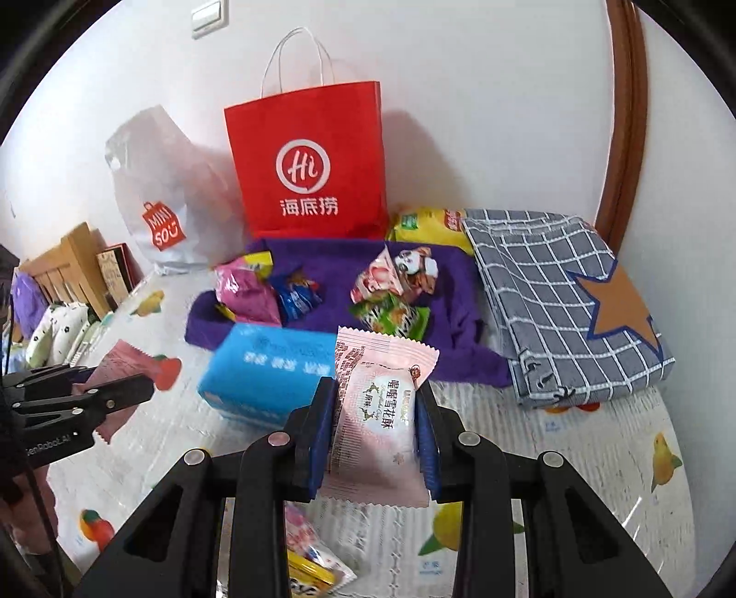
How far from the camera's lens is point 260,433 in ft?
0.763

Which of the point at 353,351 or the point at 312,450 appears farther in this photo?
the point at 353,351

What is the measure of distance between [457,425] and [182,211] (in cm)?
48.2

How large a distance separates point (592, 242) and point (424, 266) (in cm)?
30.0

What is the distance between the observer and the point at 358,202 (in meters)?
0.386

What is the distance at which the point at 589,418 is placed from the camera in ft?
0.703

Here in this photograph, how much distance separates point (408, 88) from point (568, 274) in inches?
15.40

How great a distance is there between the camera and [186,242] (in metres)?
0.401

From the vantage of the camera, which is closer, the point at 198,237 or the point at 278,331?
the point at 278,331

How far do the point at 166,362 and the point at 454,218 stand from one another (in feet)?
1.596

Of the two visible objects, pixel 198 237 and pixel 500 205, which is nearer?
pixel 198 237

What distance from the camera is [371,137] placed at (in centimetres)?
31.6

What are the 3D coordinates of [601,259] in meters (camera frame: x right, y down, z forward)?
(0.359, -0.084, 0.335)

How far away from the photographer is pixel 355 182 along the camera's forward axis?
0.366 m

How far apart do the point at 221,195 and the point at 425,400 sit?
0.481 metres

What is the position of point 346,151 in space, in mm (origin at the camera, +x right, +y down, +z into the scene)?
(-36, -216, 335)

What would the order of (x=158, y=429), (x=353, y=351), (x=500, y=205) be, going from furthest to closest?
(x=500, y=205) > (x=158, y=429) > (x=353, y=351)

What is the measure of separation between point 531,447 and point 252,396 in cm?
24.3

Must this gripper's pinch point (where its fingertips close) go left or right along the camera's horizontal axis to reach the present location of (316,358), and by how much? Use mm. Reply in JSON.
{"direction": "left", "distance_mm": 47}

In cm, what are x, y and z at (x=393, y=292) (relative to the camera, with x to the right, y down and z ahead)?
(2.0, -2.1, 29.3)

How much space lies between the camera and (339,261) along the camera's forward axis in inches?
16.77

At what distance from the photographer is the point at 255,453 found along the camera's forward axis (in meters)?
0.067

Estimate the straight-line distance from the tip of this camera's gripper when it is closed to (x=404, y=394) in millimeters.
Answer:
26

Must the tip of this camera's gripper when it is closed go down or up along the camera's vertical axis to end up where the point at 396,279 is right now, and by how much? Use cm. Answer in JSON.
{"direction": "up", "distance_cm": 7.4}

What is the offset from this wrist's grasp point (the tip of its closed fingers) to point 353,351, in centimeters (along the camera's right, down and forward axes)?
(-1.1, -1.9, 0.2)

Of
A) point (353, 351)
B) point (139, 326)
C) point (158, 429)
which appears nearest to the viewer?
point (353, 351)

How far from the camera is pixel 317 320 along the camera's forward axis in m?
0.337
